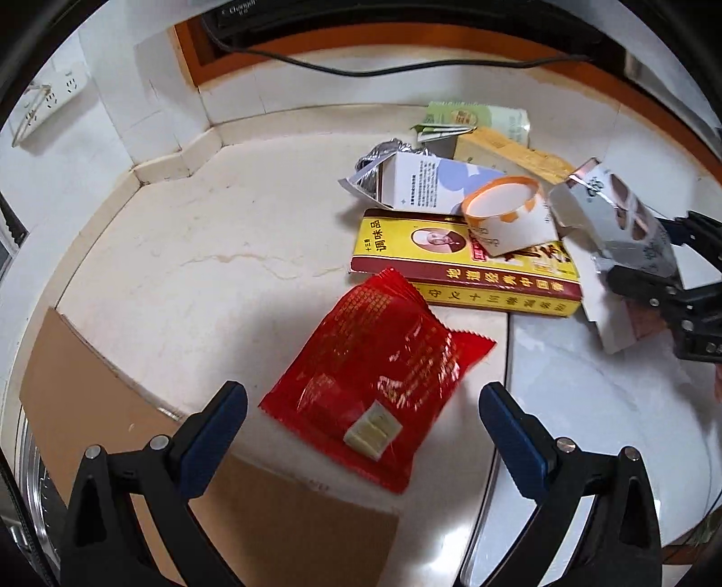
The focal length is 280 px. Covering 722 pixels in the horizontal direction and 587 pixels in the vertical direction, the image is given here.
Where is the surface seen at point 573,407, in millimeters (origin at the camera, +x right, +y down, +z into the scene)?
(128, 61, 120)

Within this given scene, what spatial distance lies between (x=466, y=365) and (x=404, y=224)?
0.294 ft

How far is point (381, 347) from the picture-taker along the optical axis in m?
0.124

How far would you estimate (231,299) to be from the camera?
0.606ft

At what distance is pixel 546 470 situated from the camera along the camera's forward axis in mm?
54

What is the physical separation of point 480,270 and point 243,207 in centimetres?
21.9

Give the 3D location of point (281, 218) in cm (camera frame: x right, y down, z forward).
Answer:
(-6.7, -7.5, 22.5)

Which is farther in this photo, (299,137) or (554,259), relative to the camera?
(299,137)

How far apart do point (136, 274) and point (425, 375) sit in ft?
0.940

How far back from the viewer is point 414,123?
265mm

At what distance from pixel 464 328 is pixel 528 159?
0.506 feet

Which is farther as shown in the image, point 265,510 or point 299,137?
point 299,137

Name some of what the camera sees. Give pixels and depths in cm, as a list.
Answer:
- cream counter (203, 253): 21.6 cm
- red foil snack packet (379, 375): 12.2 cm
- yellow seasoning box (460, 271): 14.1 cm
- white carton (433, 185): 14.8 cm
- paper cake cup (506, 212): 12.0 cm

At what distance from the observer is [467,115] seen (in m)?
0.203

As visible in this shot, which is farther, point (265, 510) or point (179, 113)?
point (179, 113)

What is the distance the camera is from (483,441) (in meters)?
0.120

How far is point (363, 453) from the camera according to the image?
116mm

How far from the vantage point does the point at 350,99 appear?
0.261 meters
